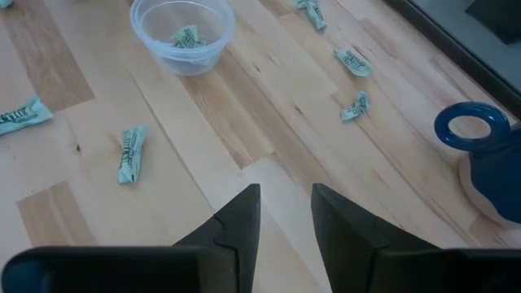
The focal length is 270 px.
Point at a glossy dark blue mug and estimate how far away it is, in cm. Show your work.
Location: (491, 165)
Edge pixels: (477, 102), (477, 207)
Span in pixels = 207 - 102 = 105 px
Real span ~ 11.9 cm
Distance = focal length * real span / span in pixels = 270 * 11.9 / 105 = 30.6 cm
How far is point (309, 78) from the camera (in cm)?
34.8
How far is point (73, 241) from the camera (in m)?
0.214
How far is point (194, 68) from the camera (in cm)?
29.8
